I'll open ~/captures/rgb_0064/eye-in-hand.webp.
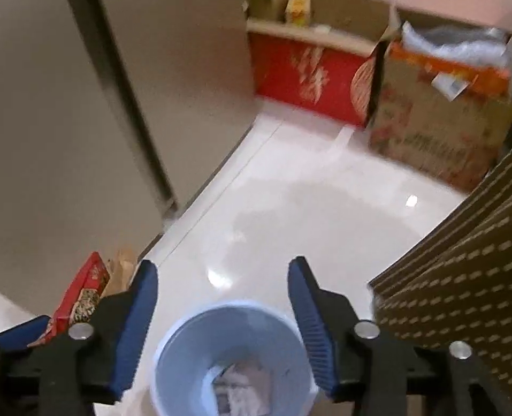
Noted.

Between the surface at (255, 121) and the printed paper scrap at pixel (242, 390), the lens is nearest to the printed paper scrap at pixel (242, 390).
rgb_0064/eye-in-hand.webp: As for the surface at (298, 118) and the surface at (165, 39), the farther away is the surface at (298, 118).
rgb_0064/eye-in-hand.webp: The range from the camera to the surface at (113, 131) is 0.587 m.
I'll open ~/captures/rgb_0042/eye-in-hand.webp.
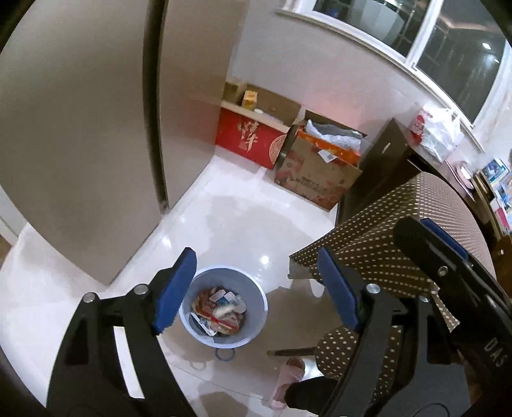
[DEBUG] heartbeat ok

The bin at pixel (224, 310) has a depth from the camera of 0.632 m.
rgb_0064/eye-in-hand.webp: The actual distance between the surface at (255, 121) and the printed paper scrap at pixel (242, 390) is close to 0.871 m.
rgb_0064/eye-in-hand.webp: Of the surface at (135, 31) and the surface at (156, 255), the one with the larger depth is the surface at (156, 255).
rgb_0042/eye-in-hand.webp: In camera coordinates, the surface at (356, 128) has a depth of 1.043 m.
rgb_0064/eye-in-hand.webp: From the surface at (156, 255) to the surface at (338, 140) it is 0.682 m.
